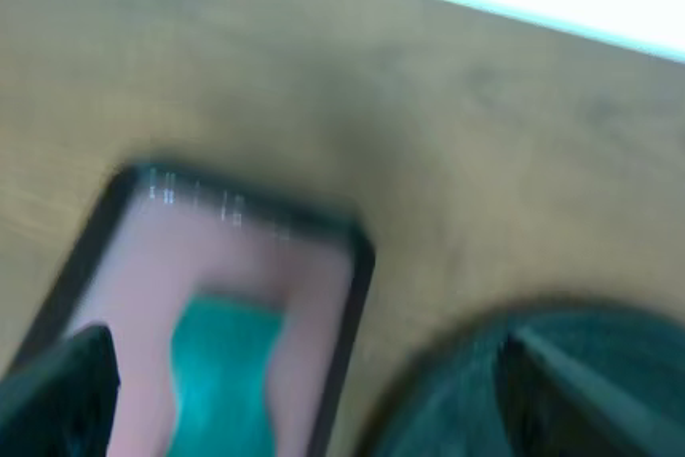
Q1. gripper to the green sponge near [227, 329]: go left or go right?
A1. Left.

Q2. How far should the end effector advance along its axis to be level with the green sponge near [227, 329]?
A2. Roughly 17.4 cm ahead of the tips.

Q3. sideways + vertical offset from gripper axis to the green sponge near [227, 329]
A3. It's 4.9 cm to the left and 15.8 cm down in the gripper's frame.

